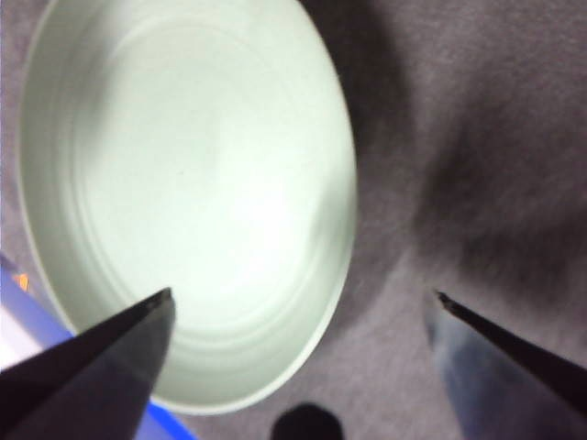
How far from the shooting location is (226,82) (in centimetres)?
17.4

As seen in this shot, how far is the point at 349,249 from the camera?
137mm

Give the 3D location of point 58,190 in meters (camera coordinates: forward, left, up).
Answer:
(0.230, 0.134, 0.016)

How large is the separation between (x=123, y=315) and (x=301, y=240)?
0.249ft

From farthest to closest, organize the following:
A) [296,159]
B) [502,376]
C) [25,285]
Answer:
[25,285]
[296,159]
[502,376]

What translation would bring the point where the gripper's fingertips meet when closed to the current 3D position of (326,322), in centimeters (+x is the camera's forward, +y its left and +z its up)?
(0.9, -0.9, -1.0)

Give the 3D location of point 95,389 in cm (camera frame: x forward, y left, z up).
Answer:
(8.7, 4.3, -3.6)

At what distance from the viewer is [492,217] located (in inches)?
5.32

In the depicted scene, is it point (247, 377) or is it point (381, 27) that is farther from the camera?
point (247, 377)

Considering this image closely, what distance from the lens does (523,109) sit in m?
0.127

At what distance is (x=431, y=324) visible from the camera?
0.411ft

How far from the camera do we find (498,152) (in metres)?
0.131

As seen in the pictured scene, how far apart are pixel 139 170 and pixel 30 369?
0.466ft

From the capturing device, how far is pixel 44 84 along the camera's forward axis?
0.690 feet

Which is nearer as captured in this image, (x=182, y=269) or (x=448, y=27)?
(x=448, y=27)

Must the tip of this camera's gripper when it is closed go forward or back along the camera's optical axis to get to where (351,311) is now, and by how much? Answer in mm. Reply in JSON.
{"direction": "forward", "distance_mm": 31}

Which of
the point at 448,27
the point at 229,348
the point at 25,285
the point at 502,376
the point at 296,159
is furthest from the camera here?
the point at 25,285

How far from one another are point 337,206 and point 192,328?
105 millimetres

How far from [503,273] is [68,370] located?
0.409ft

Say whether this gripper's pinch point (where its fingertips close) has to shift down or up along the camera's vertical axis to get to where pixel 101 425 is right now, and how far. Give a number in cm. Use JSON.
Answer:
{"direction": "down", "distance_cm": 1.9}

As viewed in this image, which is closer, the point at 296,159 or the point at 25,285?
the point at 296,159

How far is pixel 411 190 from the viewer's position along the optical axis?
14.6 centimetres

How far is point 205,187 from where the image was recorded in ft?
0.613

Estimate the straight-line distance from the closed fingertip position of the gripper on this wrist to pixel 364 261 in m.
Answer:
0.037

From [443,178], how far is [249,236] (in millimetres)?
83

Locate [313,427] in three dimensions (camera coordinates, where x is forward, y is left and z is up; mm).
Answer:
(183, -5, -92)

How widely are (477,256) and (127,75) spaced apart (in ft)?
0.580
